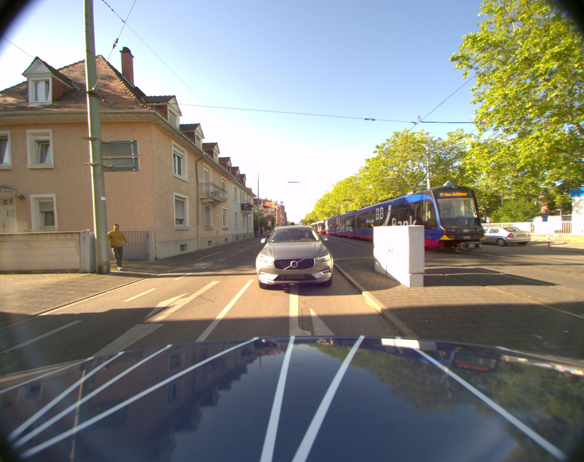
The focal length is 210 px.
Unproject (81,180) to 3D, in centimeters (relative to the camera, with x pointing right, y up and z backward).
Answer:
(-1087, 270, -1051)

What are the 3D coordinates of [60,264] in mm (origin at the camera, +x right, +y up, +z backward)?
(-8164, -1109, -7182)

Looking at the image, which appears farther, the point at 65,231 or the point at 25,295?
the point at 65,231

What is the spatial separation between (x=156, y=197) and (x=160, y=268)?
4.00m

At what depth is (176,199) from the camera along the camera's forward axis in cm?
1289

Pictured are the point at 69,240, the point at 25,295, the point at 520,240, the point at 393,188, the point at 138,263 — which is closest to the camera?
the point at 25,295

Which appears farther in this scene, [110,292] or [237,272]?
[237,272]

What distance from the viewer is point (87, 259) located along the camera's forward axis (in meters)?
7.19

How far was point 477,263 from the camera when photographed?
794cm

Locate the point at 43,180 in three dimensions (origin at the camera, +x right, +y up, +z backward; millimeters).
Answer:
(-12818, 2700, -10528)

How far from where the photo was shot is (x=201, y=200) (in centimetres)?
1605

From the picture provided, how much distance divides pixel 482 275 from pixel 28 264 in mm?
15072

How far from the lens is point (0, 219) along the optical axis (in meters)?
10.9

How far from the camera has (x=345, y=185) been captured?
46.0 meters

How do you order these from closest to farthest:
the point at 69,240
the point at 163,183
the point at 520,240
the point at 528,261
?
the point at 69,240
the point at 528,261
the point at 163,183
the point at 520,240

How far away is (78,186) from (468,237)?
1883 cm

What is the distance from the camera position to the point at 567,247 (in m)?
13.0

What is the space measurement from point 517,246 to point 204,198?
23.6m

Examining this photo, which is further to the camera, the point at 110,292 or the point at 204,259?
the point at 204,259

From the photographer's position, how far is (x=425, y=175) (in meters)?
28.7

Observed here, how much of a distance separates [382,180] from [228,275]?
3003 centimetres

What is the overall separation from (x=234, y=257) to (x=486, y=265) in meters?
12.1

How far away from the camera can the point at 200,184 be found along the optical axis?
623 inches
